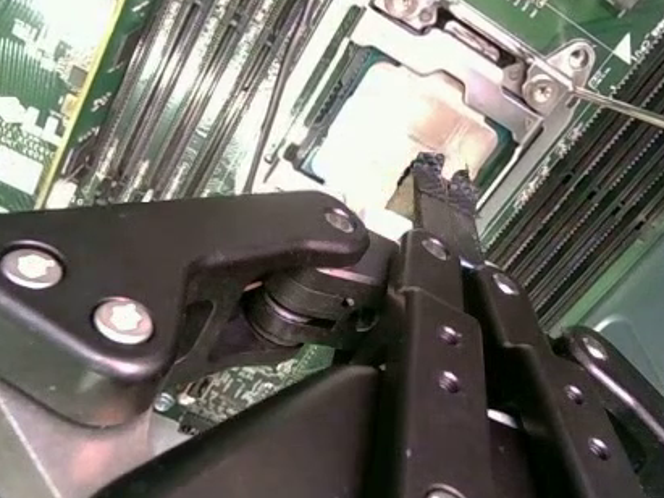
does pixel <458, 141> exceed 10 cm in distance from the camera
yes
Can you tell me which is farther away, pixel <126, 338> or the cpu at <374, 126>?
the cpu at <374, 126>
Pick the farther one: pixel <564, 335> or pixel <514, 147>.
Pixel <514, 147> is further away.
